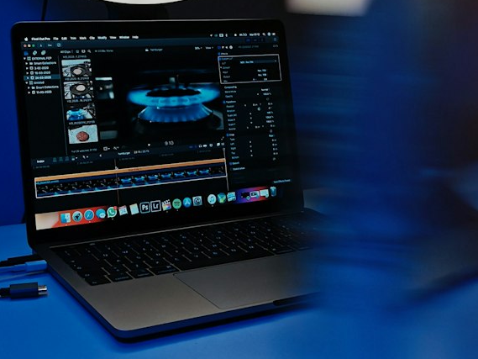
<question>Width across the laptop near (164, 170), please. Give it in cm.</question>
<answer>32.2 centimetres</answer>
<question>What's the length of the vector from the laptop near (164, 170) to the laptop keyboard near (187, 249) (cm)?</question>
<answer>Around 14.7 centimetres, point to point.</answer>
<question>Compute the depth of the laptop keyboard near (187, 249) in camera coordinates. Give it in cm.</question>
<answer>It's 94.7 centimetres away.</answer>
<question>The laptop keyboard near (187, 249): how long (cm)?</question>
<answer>It's about 23.8 centimetres long.</answer>
